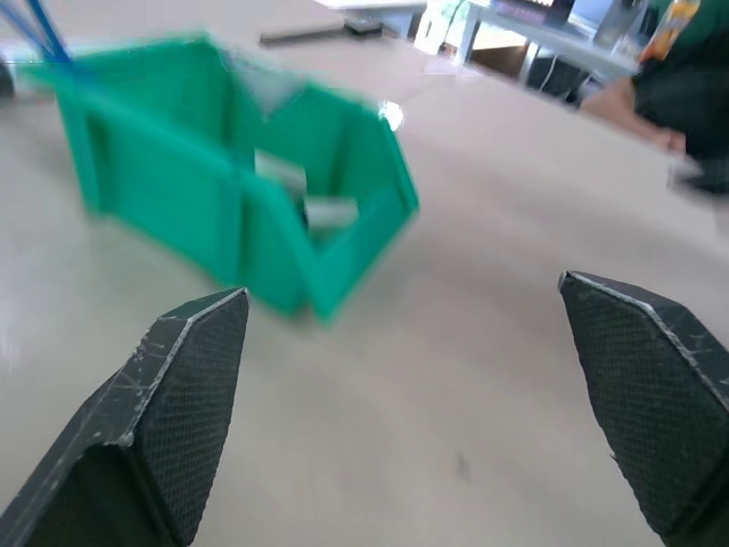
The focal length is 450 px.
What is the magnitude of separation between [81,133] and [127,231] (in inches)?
2.14

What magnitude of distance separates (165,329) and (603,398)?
3.11 inches

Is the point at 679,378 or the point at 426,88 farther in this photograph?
the point at 426,88

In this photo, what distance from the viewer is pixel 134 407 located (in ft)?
0.19

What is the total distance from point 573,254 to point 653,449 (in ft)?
0.93

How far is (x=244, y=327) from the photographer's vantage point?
0.327 ft

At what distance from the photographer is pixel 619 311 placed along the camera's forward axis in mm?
79

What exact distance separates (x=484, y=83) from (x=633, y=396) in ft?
1.99

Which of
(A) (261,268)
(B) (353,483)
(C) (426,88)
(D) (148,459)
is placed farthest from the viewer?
(C) (426,88)

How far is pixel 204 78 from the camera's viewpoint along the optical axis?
11.66 inches

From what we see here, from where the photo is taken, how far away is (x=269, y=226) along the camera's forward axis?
20.5cm

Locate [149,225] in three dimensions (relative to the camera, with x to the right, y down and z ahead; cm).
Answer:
(-11.8, -2.8, 24.6)

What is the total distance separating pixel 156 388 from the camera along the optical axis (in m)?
0.06

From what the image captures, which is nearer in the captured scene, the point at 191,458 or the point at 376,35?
the point at 191,458

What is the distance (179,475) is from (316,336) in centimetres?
15.4

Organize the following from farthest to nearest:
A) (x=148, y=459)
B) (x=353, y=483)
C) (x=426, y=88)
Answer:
1. (x=426, y=88)
2. (x=353, y=483)
3. (x=148, y=459)

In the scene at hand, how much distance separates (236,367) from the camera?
9.5 cm

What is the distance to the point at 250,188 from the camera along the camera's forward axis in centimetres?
19.3

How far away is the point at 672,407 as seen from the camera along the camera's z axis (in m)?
0.07

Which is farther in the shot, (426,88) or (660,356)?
(426,88)

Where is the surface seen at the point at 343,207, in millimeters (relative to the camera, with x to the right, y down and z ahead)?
(-12, -39, 261)

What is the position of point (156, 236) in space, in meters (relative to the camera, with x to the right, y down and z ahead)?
(-0.114, -0.021, 0.247)

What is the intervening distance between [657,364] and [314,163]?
0.26m
